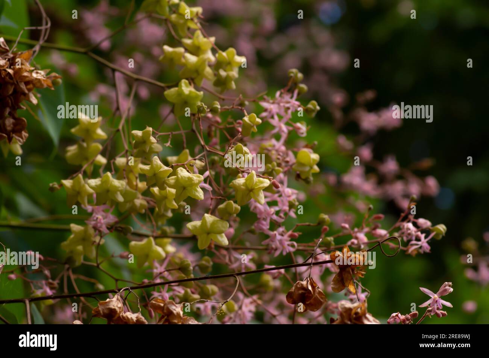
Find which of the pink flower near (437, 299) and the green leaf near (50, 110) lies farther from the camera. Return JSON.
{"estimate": "green leaf"}

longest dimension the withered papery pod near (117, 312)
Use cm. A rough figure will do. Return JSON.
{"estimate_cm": 2}

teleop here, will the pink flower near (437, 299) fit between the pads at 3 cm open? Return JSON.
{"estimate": true}

